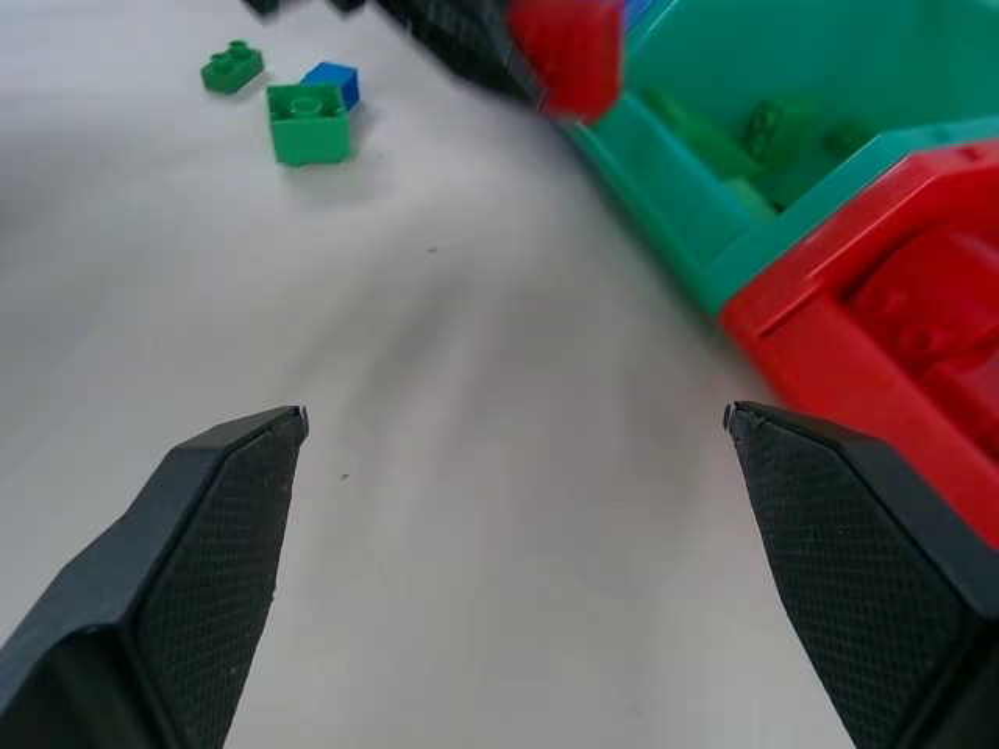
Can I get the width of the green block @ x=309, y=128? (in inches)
1.2
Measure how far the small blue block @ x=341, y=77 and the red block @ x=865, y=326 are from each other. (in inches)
9.7
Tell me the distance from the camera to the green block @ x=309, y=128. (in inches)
10.0
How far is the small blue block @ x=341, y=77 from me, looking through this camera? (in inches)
11.5
